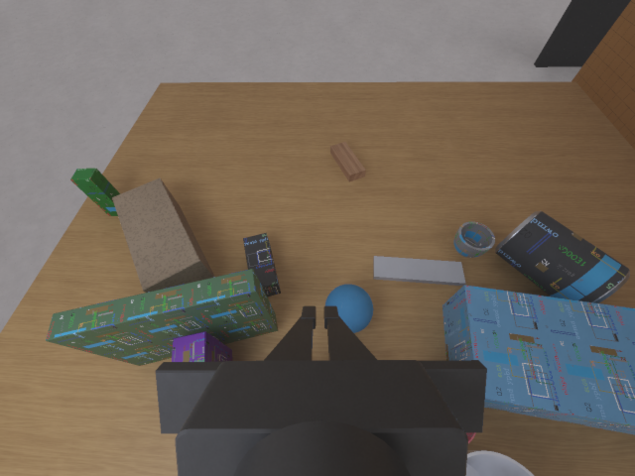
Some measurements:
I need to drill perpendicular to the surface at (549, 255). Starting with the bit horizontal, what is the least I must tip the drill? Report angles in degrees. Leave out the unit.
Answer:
44
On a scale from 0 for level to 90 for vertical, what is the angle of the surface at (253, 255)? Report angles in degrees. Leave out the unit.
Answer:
0
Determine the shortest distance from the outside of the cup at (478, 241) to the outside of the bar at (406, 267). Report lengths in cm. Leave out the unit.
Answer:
1.2
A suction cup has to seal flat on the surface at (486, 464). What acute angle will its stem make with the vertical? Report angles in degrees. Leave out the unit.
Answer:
81
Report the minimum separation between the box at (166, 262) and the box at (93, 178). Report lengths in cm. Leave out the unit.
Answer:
3.1
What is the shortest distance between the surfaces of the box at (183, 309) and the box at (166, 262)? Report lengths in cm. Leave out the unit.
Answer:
4.0
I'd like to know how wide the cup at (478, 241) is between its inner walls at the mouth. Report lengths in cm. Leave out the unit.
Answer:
4.0
